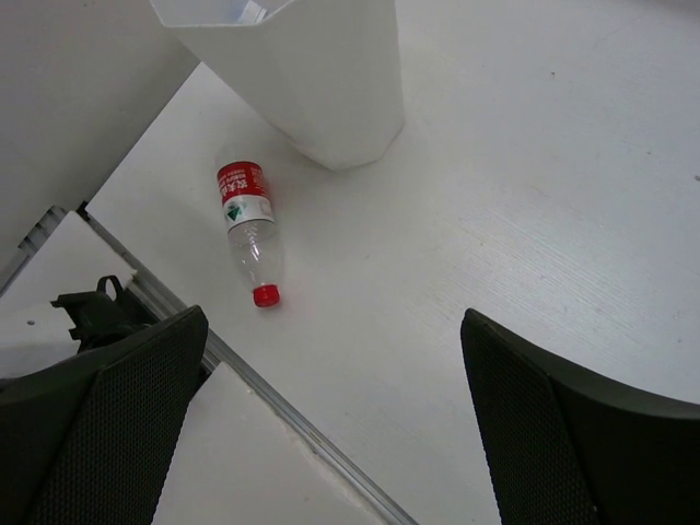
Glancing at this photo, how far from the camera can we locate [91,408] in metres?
0.085

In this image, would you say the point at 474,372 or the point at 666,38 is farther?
the point at 666,38

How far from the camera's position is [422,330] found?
0.500 metres

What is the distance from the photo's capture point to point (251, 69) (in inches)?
14.39

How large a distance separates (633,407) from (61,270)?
79.1cm

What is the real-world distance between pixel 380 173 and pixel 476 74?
0.600 ft

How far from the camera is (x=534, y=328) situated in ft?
1.530

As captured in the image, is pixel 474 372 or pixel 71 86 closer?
pixel 474 372

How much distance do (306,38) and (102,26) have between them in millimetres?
461

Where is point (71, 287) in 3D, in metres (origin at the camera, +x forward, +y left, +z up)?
(0.661, 0.435, -0.028)

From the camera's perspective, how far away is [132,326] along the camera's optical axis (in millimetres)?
503

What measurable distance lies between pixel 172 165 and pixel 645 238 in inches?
25.64

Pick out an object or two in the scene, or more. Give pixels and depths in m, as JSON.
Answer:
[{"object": "bin", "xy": [328, 77], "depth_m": 0.388}]

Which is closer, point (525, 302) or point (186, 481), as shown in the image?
point (525, 302)

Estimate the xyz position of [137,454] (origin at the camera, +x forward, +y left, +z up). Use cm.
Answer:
(10.4, 5.2, -4.5)

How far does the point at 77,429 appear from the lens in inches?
3.20

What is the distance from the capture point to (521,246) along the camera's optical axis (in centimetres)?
49.2

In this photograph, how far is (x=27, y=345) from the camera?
41.3 centimetres
